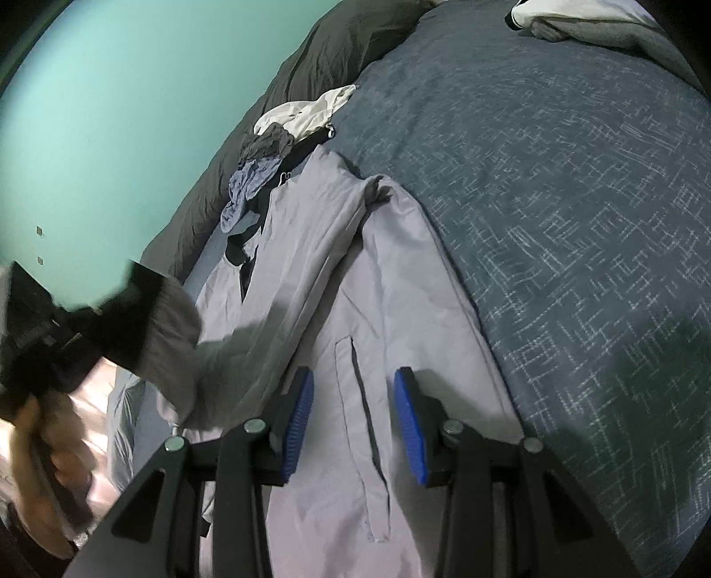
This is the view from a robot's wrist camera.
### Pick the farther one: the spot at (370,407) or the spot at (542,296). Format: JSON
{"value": "spot at (370,407)"}

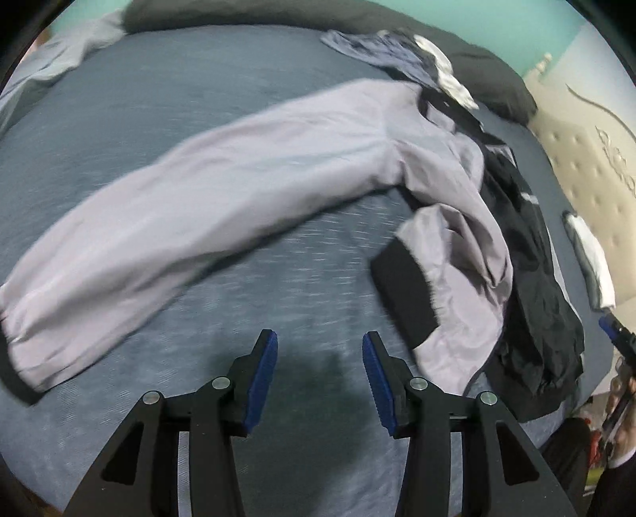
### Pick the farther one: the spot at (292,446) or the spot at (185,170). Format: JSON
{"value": "spot at (185,170)"}

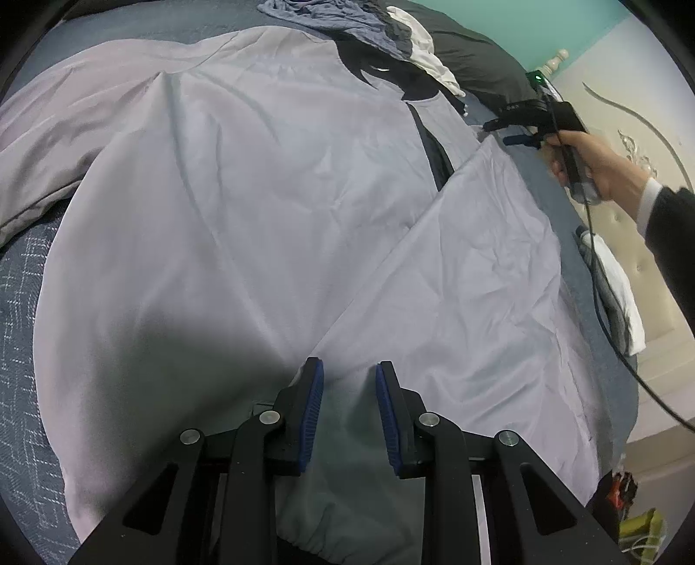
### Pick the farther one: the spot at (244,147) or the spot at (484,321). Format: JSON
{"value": "spot at (484,321)"}

